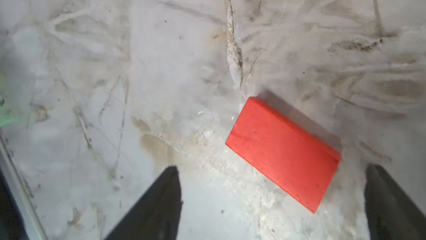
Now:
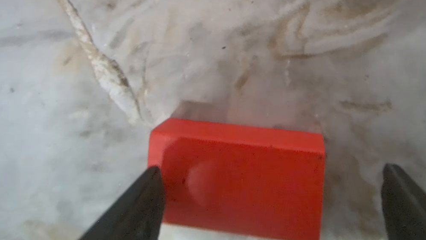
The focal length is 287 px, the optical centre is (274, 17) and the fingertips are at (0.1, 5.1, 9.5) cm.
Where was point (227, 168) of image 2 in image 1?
[279, 141]
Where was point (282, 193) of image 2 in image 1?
[306, 169]
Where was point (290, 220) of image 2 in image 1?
[303, 189]
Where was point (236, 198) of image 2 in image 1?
[277, 160]
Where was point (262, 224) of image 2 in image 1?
[285, 182]
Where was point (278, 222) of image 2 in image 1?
[295, 186]
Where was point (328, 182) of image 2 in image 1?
[333, 186]
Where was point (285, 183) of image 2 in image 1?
[310, 165]
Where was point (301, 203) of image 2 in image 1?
[314, 183]
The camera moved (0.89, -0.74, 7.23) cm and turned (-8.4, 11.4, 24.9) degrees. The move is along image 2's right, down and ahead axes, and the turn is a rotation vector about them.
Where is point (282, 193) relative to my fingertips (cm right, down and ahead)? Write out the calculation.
Match in image 1: (306, 169)
Lens distortion: small
Corrected for the turn = (306, 169) rotated by (8.4, -11.4, -24.9) degrees = (298, 104)
Disparity in y = 104 - 193 = -89 px
Pixels from centre = 104 - 17 = 87 px
Depth = (focal length · move down - pixels from centre · move ahead) / disparity = (287 · (-0.74) - 87 · 7.23) / (-89) = (-212.38 - 629.01) / (-89) = -841.39 / (-89) = 9.5 cm
Right of the camera ≈ 0.3 cm
Down from the camera ≈ 5.4 cm
From the fingertips = (right, down, depth) - fingertips = (0.3, 5.4, 9.5) - (0.1, 5.1, 9.5) = (0.2, 0.3, 0.0) cm
Would closing now pinch that exact spot? yes
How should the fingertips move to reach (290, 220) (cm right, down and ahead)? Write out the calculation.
Match in image 1: (303, 189)
Lens distortion: small
Corrected for the turn = (303, 189) rotated by (8.4, -11.4, -24.9) degrees = (303, 121)
Disparity in y = 121 - 220 = -99 px
Pixels from centre = 121 - 17 = 104 px
Depth = (focal length · move down - pixels from centre · move ahead) / disparity = (287 · (-0.74) - 104 · 7.23) / (-99) = (-212.38 - 751.92) / (-99) = -964.3 / (-99) = 9.7 cm
Right of the camera ≈ 0.5 cm
Down from the camera ≈ 6.4 cm
From the fingertips = (right, down, depth) - fingertips = (0.5, 6.4, 9.7) - (0.1, 5.1, 9.5) = (0.4, 1.3, 0.2) cm
Would closing now pinch that exact spot? maybe
